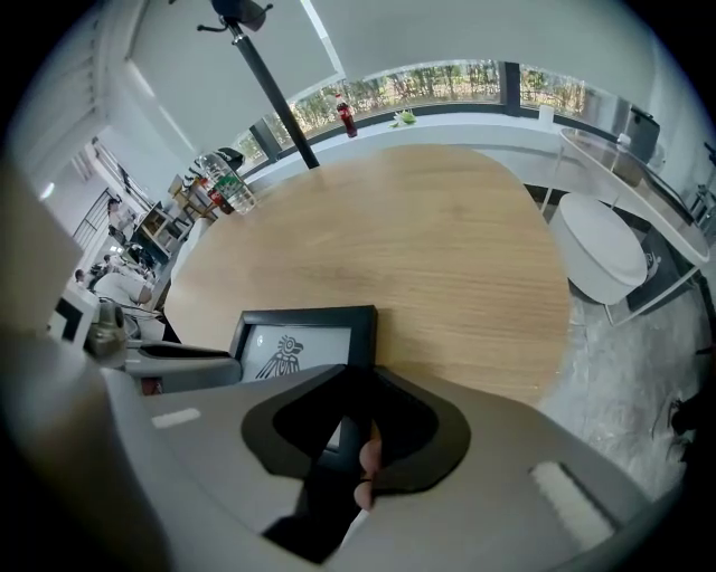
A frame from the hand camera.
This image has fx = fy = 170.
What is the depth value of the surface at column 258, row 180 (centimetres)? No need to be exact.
About 109 centimetres
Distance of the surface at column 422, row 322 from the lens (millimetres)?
About 115 millimetres
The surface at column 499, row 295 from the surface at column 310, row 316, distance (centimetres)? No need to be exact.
About 15 centimetres
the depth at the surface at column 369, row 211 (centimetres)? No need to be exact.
About 20 centimetres
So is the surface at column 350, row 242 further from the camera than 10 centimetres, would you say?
Yes
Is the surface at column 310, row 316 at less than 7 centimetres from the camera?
No
